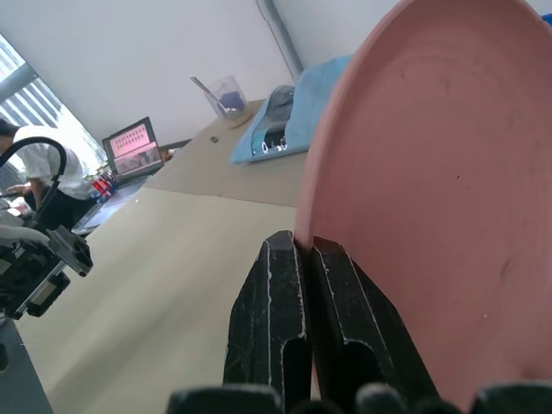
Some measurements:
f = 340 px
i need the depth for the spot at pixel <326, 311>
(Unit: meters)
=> 0.065 m from the camera.
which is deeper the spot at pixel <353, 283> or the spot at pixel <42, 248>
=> The more distant is the spot at pixel <42, 248>.
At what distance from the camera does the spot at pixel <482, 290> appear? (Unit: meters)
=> Depth: 0.148 m.
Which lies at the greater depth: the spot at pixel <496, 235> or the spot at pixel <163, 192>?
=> It would be the spot at pixel <163, 192>.
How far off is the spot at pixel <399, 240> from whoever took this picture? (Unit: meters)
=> Looks like 0.125 m.
